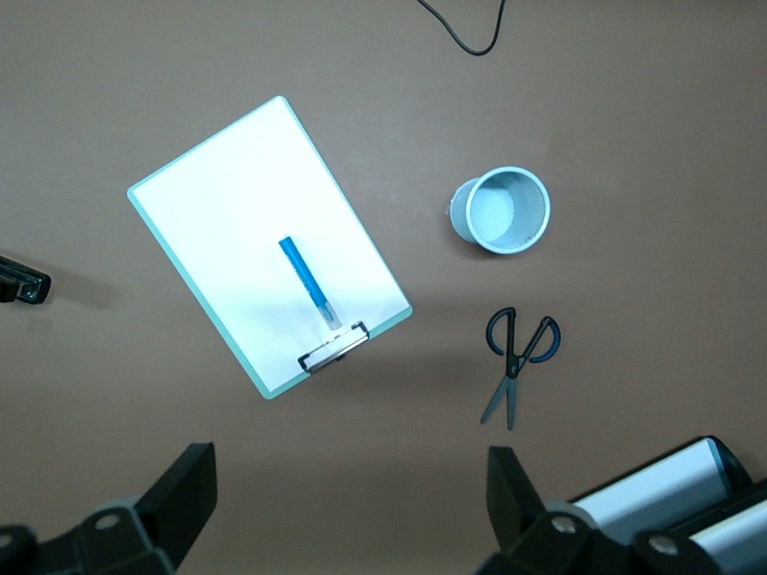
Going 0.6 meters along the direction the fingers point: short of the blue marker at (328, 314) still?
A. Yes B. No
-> B. No
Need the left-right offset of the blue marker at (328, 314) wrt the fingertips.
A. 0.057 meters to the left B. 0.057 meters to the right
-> A. 0.057 meters to the left
